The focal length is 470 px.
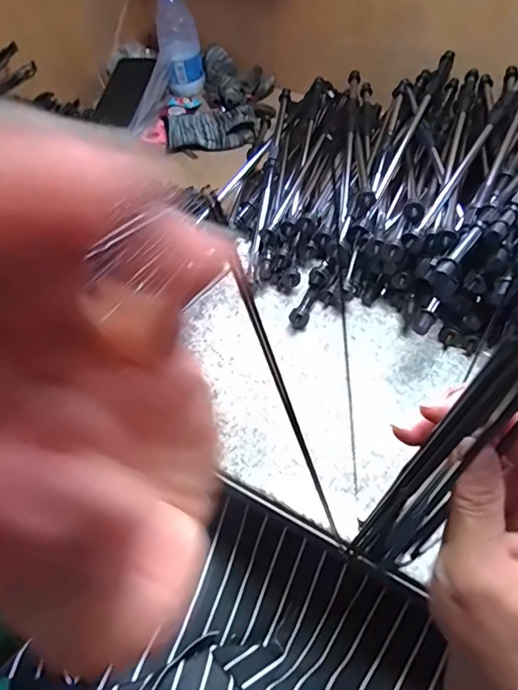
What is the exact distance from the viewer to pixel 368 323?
0.466 meters

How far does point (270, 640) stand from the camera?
19.44 inches

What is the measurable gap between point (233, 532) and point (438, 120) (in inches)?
22.00

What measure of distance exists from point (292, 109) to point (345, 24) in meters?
0.136

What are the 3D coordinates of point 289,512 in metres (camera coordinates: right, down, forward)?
(0.024, 0.133, 0.369)

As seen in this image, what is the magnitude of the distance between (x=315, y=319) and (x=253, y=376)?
90 millimetres

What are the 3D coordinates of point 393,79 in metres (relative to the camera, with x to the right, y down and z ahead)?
(0.189, -0.371, 0.653)

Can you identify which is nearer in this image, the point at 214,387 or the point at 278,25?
the point at 214,387

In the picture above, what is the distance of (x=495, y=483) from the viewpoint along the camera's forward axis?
0.604 ft

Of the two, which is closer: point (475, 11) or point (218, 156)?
point (475, 11)

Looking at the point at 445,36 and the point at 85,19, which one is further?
the point at 85,19

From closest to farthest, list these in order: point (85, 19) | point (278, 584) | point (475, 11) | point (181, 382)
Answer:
point (181, 382) < point (278, 584) < point (475, 11) < point (85, 19)

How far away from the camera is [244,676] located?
467 mm

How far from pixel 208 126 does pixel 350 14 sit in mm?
239

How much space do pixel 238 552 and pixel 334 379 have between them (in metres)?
0.227

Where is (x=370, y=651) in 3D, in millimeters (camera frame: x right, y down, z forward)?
(103, 284, 433)

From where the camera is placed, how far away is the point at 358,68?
66.5 centimetres

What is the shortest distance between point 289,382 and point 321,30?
0.532 meters

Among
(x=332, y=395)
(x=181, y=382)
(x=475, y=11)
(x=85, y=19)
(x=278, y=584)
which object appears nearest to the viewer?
(x=181, y=382)

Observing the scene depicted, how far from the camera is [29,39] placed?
0.614 m

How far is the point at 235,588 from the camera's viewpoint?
495mm

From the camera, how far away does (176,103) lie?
2.505ft

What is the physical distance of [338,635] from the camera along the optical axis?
0.461 metres
